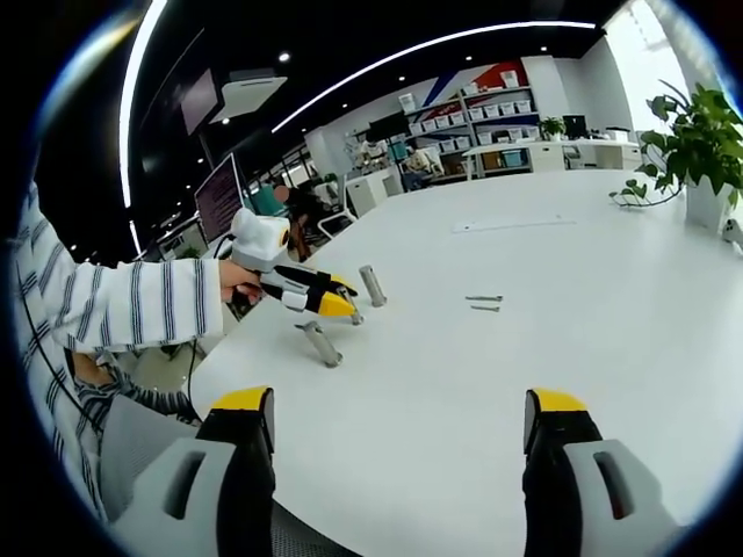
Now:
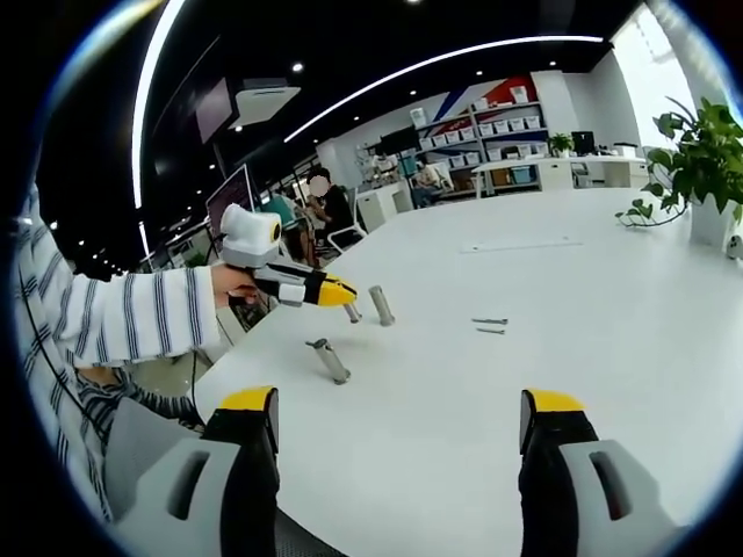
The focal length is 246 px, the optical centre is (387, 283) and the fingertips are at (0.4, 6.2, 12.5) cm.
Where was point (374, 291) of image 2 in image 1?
[364, 271]
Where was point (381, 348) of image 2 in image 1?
[373, 330]
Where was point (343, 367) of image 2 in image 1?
[334, 349]
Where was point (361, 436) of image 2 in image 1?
[355, 421]
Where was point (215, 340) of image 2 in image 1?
[218, 329]
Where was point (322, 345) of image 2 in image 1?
[311, 327]
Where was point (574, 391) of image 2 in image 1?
[570, 378]
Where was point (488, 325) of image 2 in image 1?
[482, 303]
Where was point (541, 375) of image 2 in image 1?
[536, 354]
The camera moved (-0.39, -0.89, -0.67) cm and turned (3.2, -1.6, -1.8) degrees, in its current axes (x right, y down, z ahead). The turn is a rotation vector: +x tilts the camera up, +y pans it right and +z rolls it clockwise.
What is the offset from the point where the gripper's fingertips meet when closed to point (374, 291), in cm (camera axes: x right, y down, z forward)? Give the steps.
Match in image 1: (364, 271)
Lens distortion: small
With the camera's turn undone = (364, 271) rotated by (-3.2, 1.6, 1.8) degrees = (371, 284)
Disparity in y = 284 − 291 = -7 px, too small to triangulate
Estimated depth ≈ 36.4 cm
Right of the camera = (x − centre x) × depth / focal length = (374 − 387) × 36.4 / 246 = -1.9 cm
Down from the camera = (y − centre y) × depth / focal length = (291 − 283) × 36.4 / 246 = 1.2 cm
From the fingertips = (right, down, depth) − fingertips = (-1.9, 1.2, 36.4) − (0.4, 6.2, 12.5) = (-2.3, -5.0, 23.9) cm
Between the fingers? no
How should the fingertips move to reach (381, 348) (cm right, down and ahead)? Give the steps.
Match in image 1: (373, 330)
Lens distortion: small
With the camera's turn undone = (373, 330) rotated by (-3.2, 1.6, 1.8) degrees = (378, 344)
Disparity in y = 344 − 348 = -4 px, too small to triangulate
Estimated depth ≈ 34.1 cm
Right of the camera ≈ -0.8 cm
Down from the camera ≈ 9.3 cm
From the fingertips = (right, down, depth) − fingertips = (-0.8, 9.3, 34.1) − (0.4, 6.2, 12.5) = (-1.2, 3.1, 21.6) cm
Between the fingers? no
